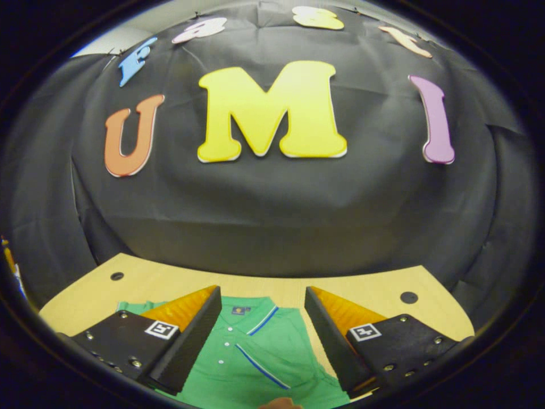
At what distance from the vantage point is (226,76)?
0.367 meters

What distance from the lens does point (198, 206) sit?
427 millimetres

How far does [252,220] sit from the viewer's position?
0.419 m

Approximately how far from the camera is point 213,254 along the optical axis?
18.12 inches

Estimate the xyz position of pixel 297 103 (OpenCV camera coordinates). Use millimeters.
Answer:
(60, -269, 364)

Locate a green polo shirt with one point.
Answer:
(253, 354)

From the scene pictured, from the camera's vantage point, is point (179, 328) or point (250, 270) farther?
point (250, 270)

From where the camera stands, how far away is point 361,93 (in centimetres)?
33.6

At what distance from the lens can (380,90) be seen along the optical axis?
32.4 centimetres

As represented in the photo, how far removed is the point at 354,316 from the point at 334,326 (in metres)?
0.017

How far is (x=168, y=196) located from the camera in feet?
1.422

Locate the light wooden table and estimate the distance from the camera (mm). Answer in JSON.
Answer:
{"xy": [355, 292], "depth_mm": 363}

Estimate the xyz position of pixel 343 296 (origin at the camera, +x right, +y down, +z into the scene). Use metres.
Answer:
(0.169, 0.244, 0.354)

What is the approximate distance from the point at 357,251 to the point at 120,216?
0.727 metres

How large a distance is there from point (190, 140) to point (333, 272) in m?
0.548

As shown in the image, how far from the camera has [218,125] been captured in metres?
0.393

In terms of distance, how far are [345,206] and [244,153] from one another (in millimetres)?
265

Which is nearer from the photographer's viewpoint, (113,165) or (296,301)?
(296,301)

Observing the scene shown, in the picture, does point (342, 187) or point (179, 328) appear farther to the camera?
point (342, 187)
